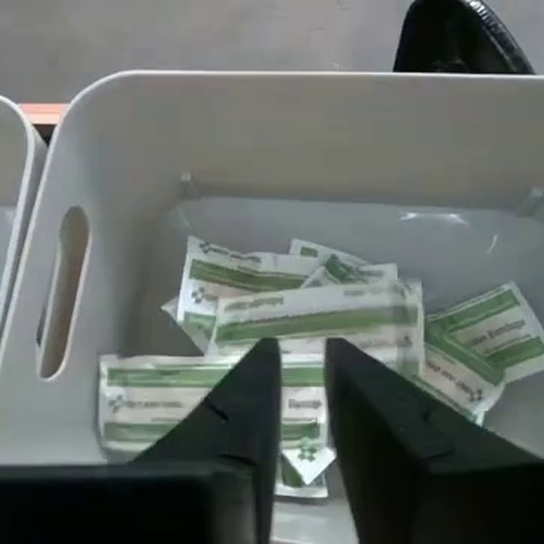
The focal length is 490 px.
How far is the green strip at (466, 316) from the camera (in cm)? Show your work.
Real size: about 3.1 cm
Opposite edges: (439, 327), (515, 298)
Size in pixels = sqrt((515 - 439)^2 + (327 - 298)^2) = 81 px
Depth = focal length * real size / size in pixels = 490 * 3.1 / 81 = 18.8 cm
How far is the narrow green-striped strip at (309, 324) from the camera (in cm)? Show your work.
Real size: about 7.9 cm
Opposite edges: (216, 334), (410, 315)
Size in pixels = sqrt((410 - 216)^2 + (334 - 315)^2) = 195 px
Depth = focal length * real size / size in pixels = 490 * 7.9 / 195 = 19.9 cm
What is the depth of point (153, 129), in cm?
17.1
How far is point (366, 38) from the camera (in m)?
1.264
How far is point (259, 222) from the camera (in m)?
0.218
